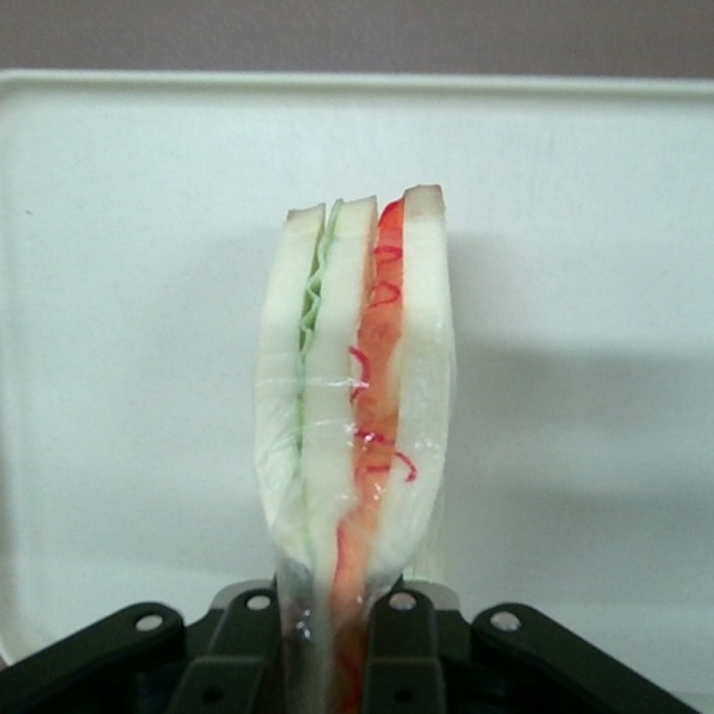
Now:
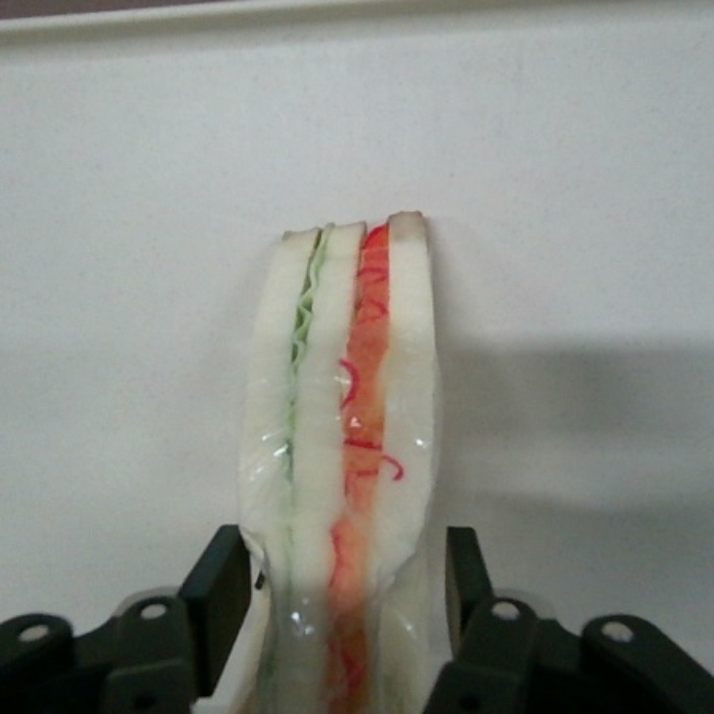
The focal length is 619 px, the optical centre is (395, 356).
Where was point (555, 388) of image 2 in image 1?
[560, 407]
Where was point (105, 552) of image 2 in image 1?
[167, 523]
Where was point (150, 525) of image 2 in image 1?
[208, 502]
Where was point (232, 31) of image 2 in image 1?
[315, 94]
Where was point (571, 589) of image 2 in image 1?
[560, 570]
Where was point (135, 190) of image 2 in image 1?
[220, 219]
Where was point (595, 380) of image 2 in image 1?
[593, 403]
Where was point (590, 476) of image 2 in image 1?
[583, 479]
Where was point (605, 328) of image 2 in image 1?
[604, 361]
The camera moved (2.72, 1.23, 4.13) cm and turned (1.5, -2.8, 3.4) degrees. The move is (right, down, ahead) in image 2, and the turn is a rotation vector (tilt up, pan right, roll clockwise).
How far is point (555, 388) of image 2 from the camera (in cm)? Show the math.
Match in image 1: (560, 407)
Lens distortion: small
With the camera's turn undone = (560, 407) rotated by (-1.5, 2.8, -3.4) degrees = (597, 413)
Parallax in x = 597 - 555 = 42 px
Pixels from centre = 597 - 395 = 202 px
Depth = (focal length * move right - pixels from centre * move ahead) / parallax = (619 * 2.72 - 202 * 4.13) / 42 = (1683.68 - 834.26) / 42 = 849.42 / 42 = 20.2 cm
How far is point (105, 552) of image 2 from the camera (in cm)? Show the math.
Match in image 1: (167, 523)
Lens distortion: small
With the camera's turn undone = (167, 523) rotated by (-1.5, 2.8, -3.4) degrees = (210, 550)
Parallax in x = 210 - 105 = 105 px
Pixels from centre = 210 - 395 = -185 px
Depth = (focal length * move right - pixels from centre * move ahead) / parallax = (619 * 2.72 - (-185) * 4.13) / 105 = (1683.68 - (-764.05)) / 105 = 2447.73 / 105 = 23.3 cm
